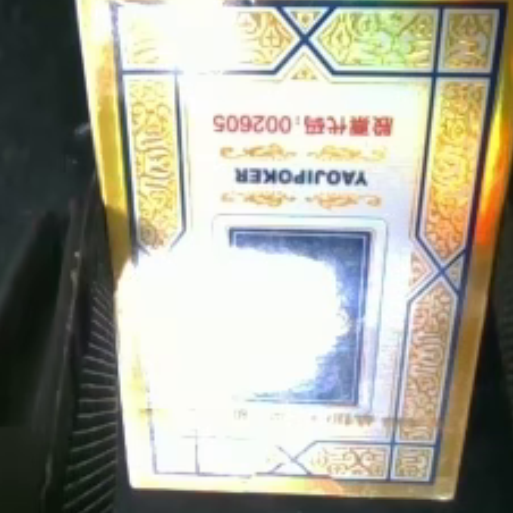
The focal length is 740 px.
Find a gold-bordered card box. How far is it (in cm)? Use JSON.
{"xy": [307, 73], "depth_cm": 9.4}
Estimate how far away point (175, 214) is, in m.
0.105
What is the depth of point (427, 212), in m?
0.103
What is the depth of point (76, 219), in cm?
10.1
